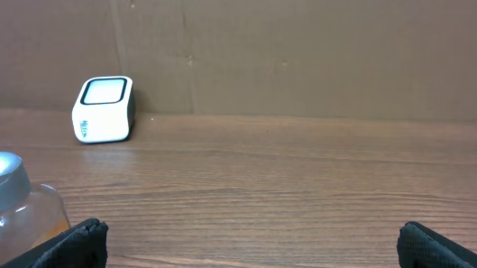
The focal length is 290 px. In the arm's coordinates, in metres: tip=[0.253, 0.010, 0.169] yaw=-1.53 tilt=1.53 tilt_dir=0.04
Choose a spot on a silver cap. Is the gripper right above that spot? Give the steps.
Silver cap: at (2, 184)
Where the gripper would land: below the picture
Error right in the picture ≈ -0.147 m
Error up in the picture ≈ 0.063 m
Picture right, in the arm's axes = (cos(yaw), sin(yaw)) = (cos(-1.53), sin(-1.53)) = (0.041, -0.999)
Picture up, in the arm's axes = (-sin(yaw), cos(yaw)) = (0.999, 0.041)
Move = error right × picture right + error up × picture up = -0.147 × (0.041, -0.999) + 0.063 × (0.999, 0.041) = (0.057, 0.149) m
Target = tip + move = (0.253, 0.010) + (0.057, 0.149) = (0.310, 0.159) m
Distance to move = √(0.057² + 0.149²) = 0.160 m
Lined up (within 0.02 m)? 0.160 ≥ 0.02, so no
